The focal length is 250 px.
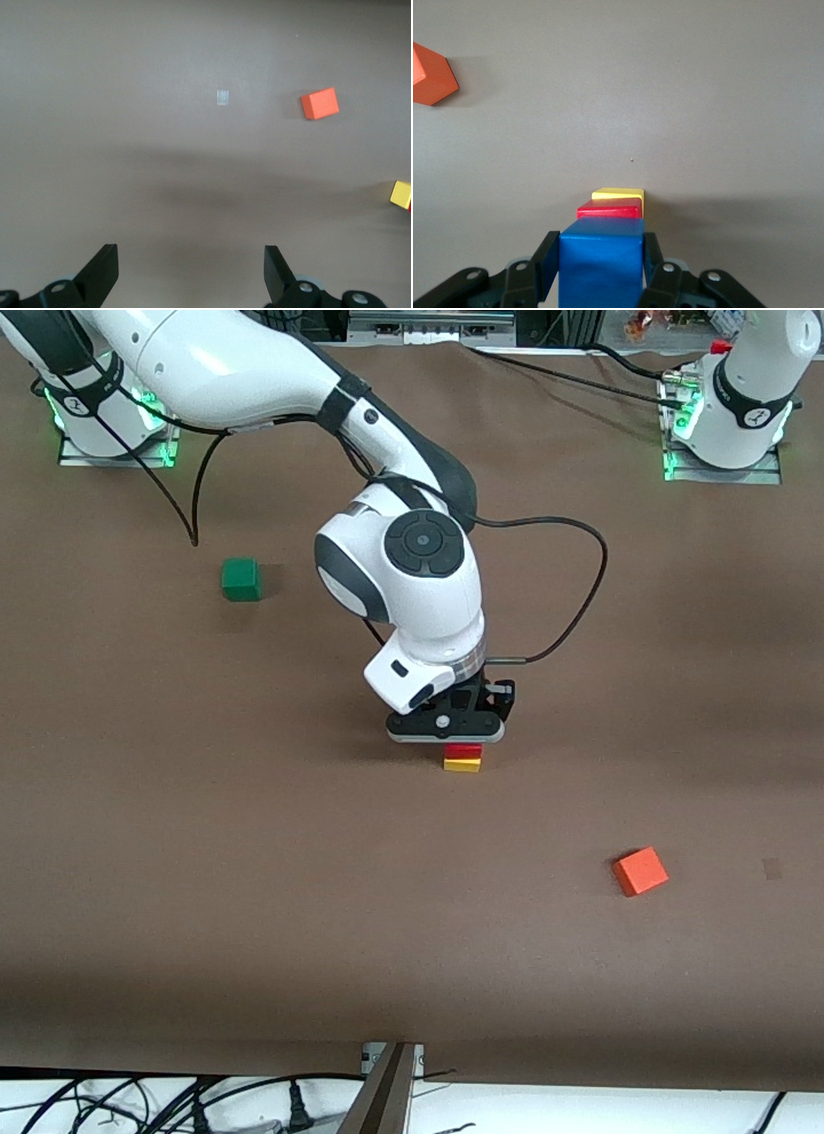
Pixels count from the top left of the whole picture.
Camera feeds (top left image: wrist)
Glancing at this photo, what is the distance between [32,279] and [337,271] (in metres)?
0.743

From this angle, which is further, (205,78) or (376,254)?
(376,254)

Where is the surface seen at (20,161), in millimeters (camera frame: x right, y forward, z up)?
(-418, 550, -10)

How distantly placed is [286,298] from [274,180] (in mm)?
470

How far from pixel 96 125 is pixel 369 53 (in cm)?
59.0

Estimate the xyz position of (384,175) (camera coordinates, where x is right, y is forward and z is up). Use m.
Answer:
(0.395, 0.550, -0.042)

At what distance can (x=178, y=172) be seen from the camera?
0.552 m

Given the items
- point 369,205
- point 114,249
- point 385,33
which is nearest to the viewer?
point 114,249

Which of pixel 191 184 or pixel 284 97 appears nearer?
pixel 284 97

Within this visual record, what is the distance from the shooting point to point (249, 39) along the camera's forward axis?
1.642 ft

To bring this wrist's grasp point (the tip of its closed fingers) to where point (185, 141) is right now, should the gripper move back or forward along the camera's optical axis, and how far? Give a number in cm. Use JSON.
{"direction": "forward", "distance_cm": 37.5}

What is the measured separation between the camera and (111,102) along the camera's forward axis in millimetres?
525

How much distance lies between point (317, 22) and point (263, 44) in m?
0.113

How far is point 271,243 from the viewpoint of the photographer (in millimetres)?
582

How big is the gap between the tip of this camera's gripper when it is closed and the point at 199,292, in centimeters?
52.1

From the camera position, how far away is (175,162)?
0.548 m

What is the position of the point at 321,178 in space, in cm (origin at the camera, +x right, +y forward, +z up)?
(25.4, 55.3, -4.7)

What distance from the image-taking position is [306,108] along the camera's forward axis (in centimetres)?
50.1

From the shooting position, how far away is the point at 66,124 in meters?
0.534

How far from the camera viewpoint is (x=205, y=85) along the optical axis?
1.698ft

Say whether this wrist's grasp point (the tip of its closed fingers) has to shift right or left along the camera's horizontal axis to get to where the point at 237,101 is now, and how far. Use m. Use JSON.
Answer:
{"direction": "right", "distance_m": 0.074}

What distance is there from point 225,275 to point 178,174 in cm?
27.6

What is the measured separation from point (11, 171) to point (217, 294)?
1.835 feet

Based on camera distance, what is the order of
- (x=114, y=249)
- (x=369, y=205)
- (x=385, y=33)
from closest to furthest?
(x=114, y=249)
(x=385, y=33)
(x=369, y=205)

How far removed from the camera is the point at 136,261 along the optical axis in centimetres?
59.3

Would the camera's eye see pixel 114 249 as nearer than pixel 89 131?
Yes

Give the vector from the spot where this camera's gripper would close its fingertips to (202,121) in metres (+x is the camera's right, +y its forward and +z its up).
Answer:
(0.000, 0.367, 0.137)
